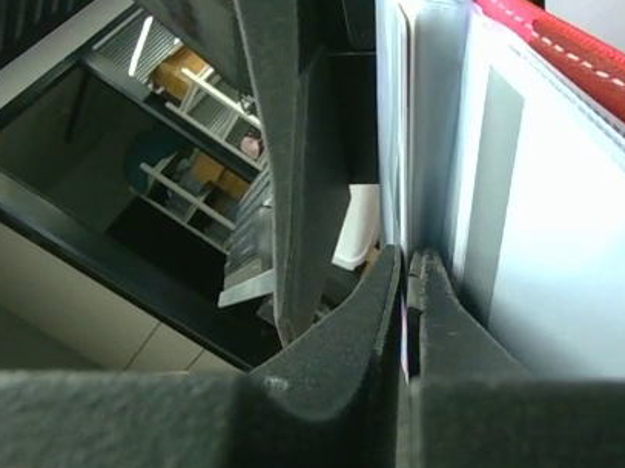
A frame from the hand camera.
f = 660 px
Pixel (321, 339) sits 0.09 m from the camera.
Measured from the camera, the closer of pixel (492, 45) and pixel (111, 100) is pixel (492, 45).
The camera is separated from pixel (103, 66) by 4.62 m.
